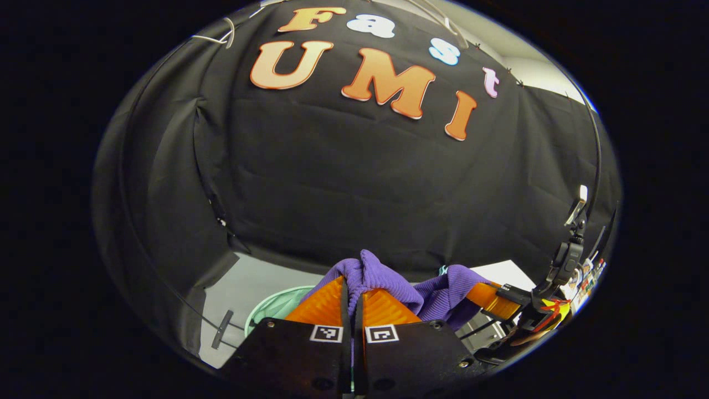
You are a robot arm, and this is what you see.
Prompt: what is distance of point [311, 321] to the camera
a. 24.0 centimeters
b. 7.8 centimeters
c. 42.1 centimeters
d. 13.7 centimeters
Response: b

